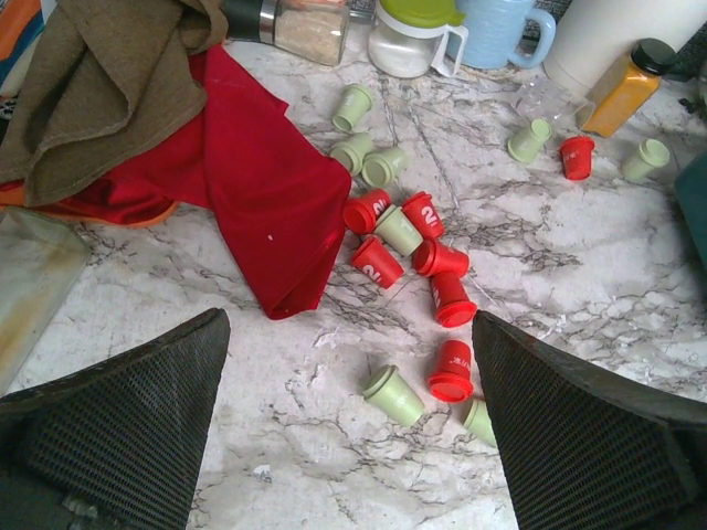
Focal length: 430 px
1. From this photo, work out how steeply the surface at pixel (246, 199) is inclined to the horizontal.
Roughly 36 deg.
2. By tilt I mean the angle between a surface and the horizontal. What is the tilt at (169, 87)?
Roughly 11 deg.
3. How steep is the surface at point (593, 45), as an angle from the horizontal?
Roughly 86 deg.
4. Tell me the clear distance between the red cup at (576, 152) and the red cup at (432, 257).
Roughly 7 inches.
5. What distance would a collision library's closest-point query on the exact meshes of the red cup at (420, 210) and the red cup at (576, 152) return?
Roughly 7 inches.
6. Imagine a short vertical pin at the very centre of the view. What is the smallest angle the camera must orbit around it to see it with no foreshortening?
Roughly 62 deg.
